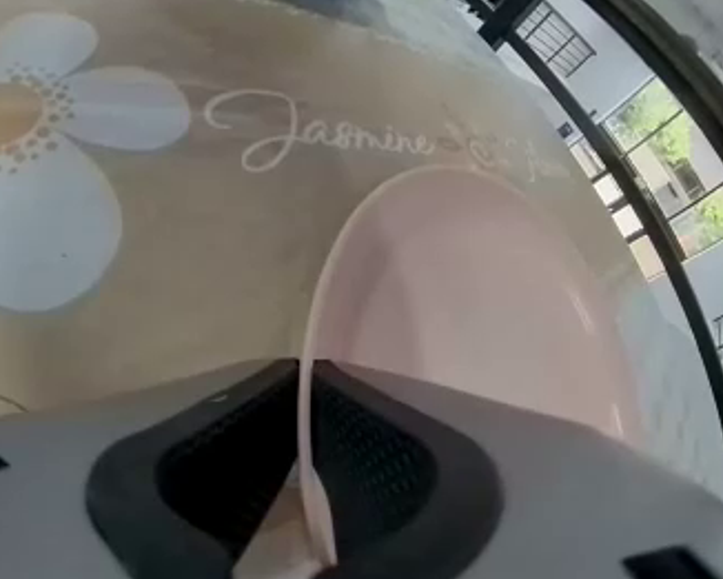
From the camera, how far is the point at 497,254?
19.5 centimeters.
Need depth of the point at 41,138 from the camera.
9.1 centimeters.
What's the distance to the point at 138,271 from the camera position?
10.6 centimeters.
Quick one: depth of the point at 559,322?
21.1 centimeters.
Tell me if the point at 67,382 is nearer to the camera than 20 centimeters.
Yes.
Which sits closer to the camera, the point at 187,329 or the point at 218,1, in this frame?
The point at 187,329.
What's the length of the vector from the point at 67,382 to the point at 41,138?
10.0 centimeters.
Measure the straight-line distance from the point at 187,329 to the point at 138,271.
2.8 centimeters.
